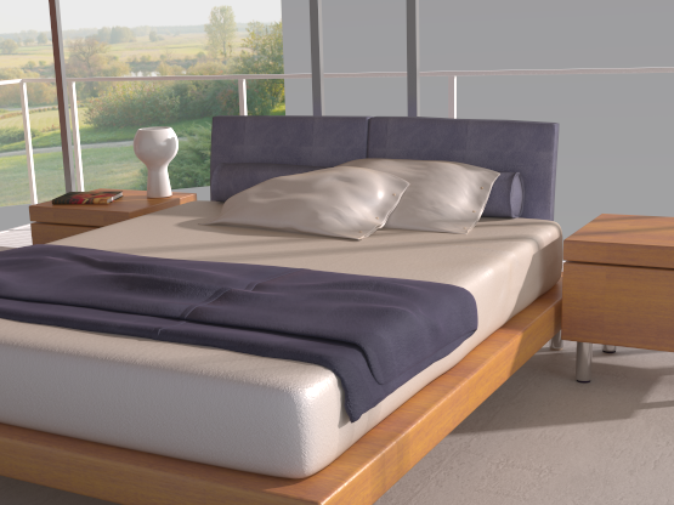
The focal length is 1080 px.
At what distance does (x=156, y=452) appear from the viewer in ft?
9.06

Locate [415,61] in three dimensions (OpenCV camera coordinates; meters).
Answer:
(0.37, -0.91, 5.19)

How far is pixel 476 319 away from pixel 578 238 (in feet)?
2.84

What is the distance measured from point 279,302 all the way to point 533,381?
146 cm

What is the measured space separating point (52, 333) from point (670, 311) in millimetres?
2194

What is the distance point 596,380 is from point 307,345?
180cm

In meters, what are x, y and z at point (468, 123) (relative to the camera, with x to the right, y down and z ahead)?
(0.55, -0.55, 4.66)

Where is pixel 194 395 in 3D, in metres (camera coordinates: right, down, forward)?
(-0.35, 0.35, 2.65)

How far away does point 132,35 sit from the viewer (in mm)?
23744

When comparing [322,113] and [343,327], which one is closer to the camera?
[343,327]

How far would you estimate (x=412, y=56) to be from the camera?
5195 mm

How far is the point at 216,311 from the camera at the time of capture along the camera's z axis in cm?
305

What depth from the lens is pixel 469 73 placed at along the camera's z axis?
5851 mm

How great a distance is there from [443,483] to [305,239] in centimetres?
124

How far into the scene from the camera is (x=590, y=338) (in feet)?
13.4

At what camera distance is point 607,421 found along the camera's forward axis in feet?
12.4

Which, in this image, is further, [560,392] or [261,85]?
[261,85]

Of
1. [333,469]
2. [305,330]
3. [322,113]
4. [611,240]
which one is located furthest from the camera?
[322,113]

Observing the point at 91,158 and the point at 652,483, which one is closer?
the point at 652,483

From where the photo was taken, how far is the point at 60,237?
5181 millimetres

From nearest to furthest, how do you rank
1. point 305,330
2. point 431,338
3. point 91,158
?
point 305,330 → point 431,338 → point 91,158

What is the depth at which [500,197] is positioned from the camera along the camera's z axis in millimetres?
4423

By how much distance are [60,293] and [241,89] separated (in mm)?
3368
